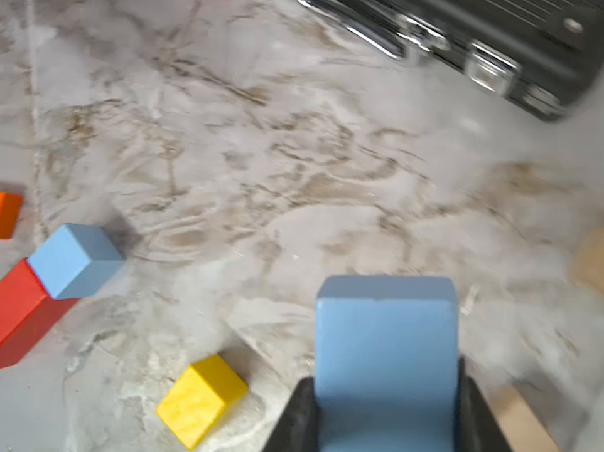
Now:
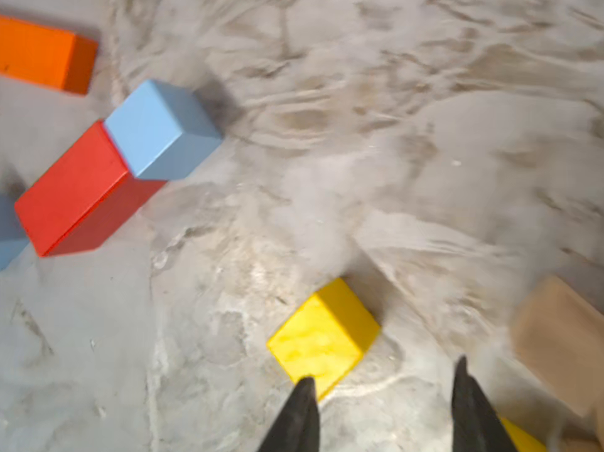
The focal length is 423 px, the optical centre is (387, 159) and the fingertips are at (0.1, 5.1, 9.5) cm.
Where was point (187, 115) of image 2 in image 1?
[96, 246]
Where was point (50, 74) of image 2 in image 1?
out of view
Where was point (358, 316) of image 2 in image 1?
[229, 380]
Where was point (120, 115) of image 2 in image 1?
[41, 252]
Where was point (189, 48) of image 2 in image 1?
[98, 193]
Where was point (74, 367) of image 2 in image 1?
out of view
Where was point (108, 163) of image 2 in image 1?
[29, 290]
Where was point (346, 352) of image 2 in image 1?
[214, 405]
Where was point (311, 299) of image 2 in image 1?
[187, 371]
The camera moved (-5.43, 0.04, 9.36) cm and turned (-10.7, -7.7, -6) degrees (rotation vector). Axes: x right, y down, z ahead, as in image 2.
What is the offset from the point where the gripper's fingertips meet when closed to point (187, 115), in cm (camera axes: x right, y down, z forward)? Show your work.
Same point in image 1: (96, 246)
Lens distortion: small, but non-square pixels can throw off triangulation
Depth ≈ 19.2 cm
Right of the camera = (x - centre x) · depth / focal length = (187 - 387) · 19.2 / 423 = -9.1 cm
Down from the camera = (y - centre y) · depth / focal length = (115 - 159) · 19.2 / 423 = -2.0 cm
From the fingertips = (right, down, depth) - fingertips = (-9.1, -2.0, 19.2) - (0.1, 5.1, 9.5) = (-9.2, -7.1, 9.7) cm
Between the fingers? no
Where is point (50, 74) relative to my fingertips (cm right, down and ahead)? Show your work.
Same point in image 1: out of view, so can't triangulate
Depth ≈ 21.4 cm
Right of the camera ≈ -17.1 cm
Down from the camera ≈ -4.0 cm
From the fingertips = (right, down, depth) - fingertips = (-17.1, -4.0, 21.4) - (0.1, 5.1, 9.5) = (-17.2, -9.1, 11.9) cm
Between the fingers? no
